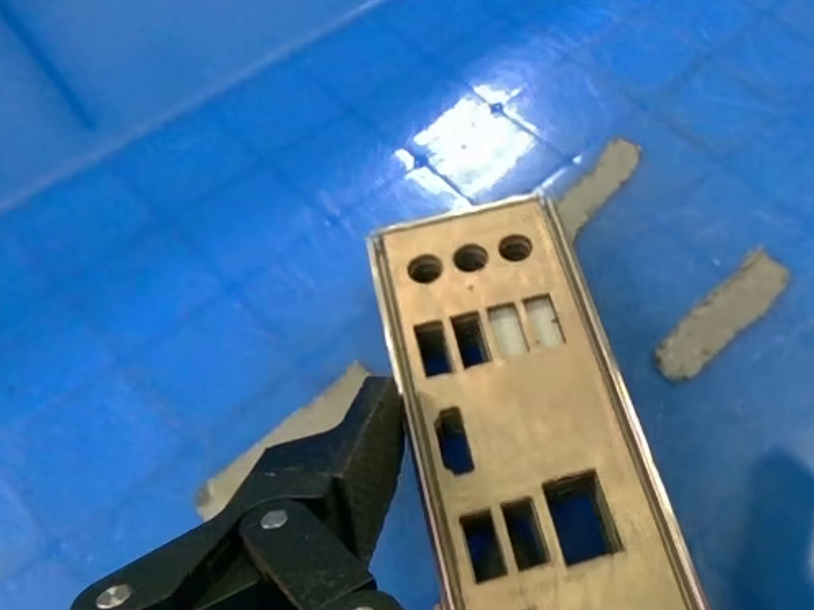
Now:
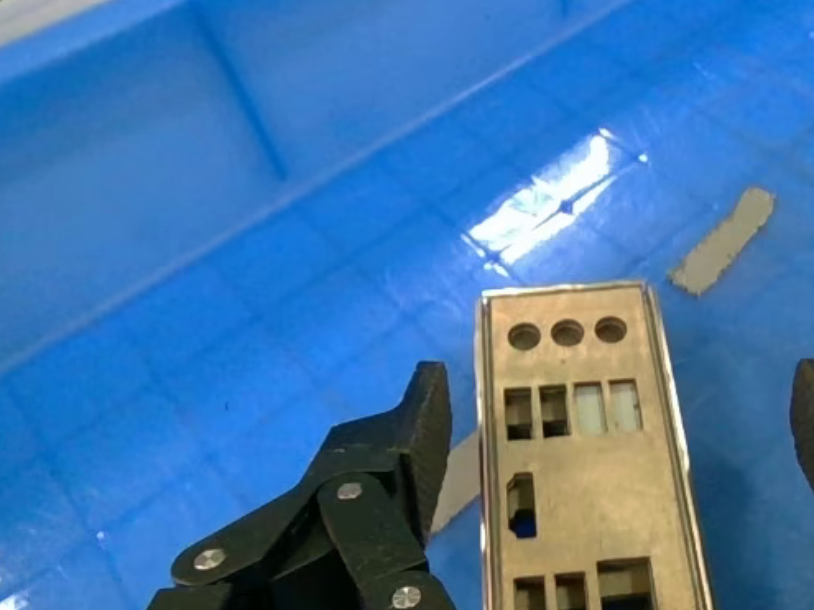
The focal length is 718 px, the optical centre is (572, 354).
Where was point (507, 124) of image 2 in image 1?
[355, 70]
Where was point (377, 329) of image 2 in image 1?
[195, 300]
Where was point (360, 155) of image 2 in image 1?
[187, 105]
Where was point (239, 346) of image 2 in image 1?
[34, 321]
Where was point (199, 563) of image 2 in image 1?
on the gripper
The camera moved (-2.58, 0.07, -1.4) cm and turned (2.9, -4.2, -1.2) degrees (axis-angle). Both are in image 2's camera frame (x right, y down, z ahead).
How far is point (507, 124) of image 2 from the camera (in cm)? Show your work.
Same point in image 1: (355, 70)
Lens distortion: small
Without the rotation = (355, 70) rotated by (-2.9, 4.2, 1.2) degrees = (420, 112)
Shift in x = 420 − 507 = -87 px
Pixels from centre = 420 − 572 = -152 px
Depth = (focal length × move right − pixels from centre × move ahead) ÷ shift = (718 × (-2.58) − (-152) × (-1.4)) ÷ (-87) = (-1852.44 − 212.8) ÷ (-87) = -2065.24 ÷ (-87) = 23.7 cm
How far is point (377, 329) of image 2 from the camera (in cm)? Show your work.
Same point in image 1: (195, 300)
Lens distortion: small
Without the rotation = (195, 300) rotated by (-2.9, 4.2, 1.2) degrees = (261, 331)
Shift in x = 261 − 377 = -116 px
Pixels from centre = 261 − 572 = -311 px
Depth = (focal length × move right − pixels from centre × move ahead) ÷ shift = (718 × (-2.58) − (-311) × (-1.4)) ÷ (-116) = (-1852.44 − 435.4) ÷ (-116) = -2287.84 ÷ (-116) = 19.7 cm
